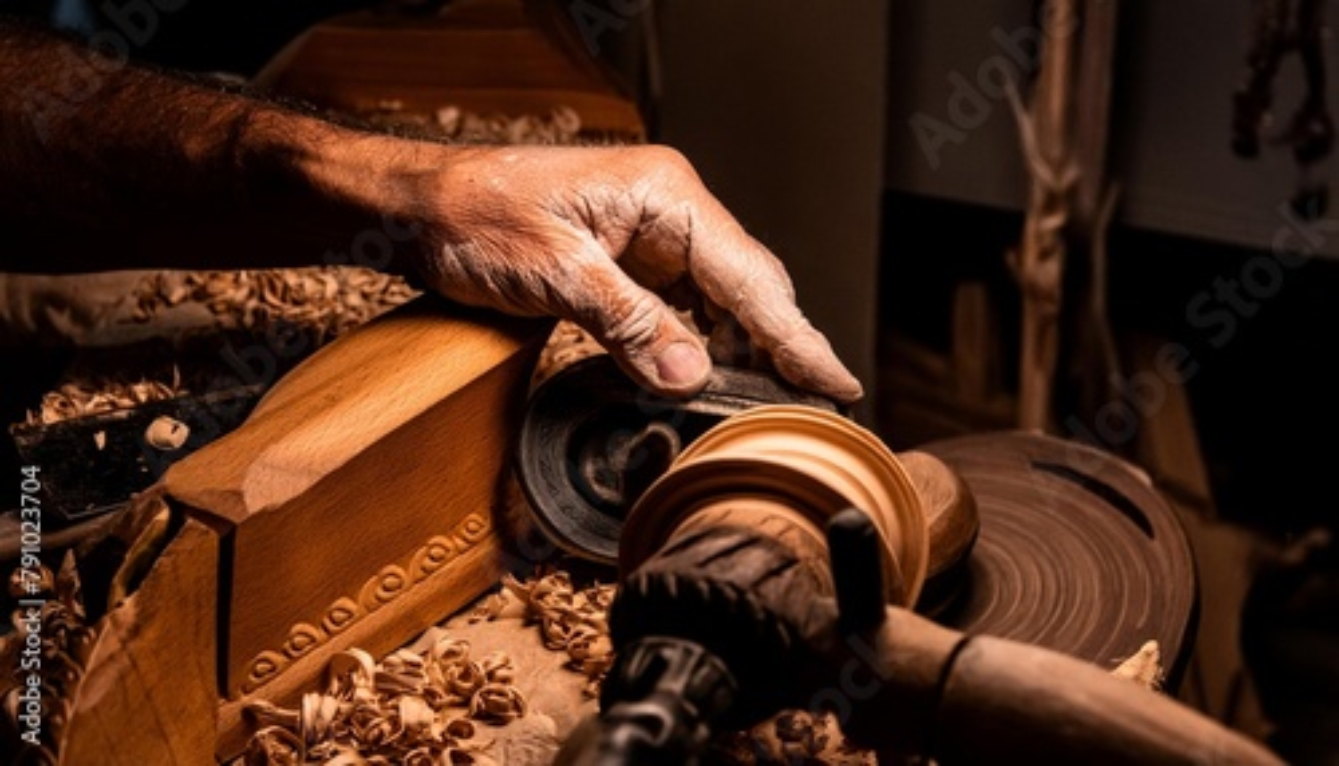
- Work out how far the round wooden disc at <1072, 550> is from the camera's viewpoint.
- 0.889 m
